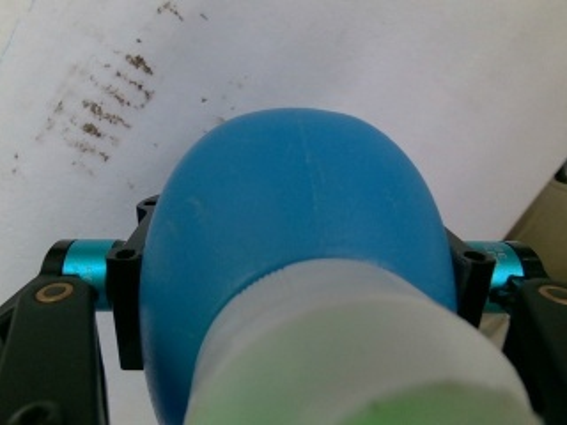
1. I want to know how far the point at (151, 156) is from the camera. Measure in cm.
Approximately 21.1 centimeters.
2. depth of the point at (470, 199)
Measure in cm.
Approximately 24.9 centimeters.
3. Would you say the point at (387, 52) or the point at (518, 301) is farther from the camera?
The point at (387, 52).
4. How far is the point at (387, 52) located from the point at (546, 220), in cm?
Approximately 28.4 centimeters.
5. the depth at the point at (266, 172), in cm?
Approximately 9.0 centimeters.
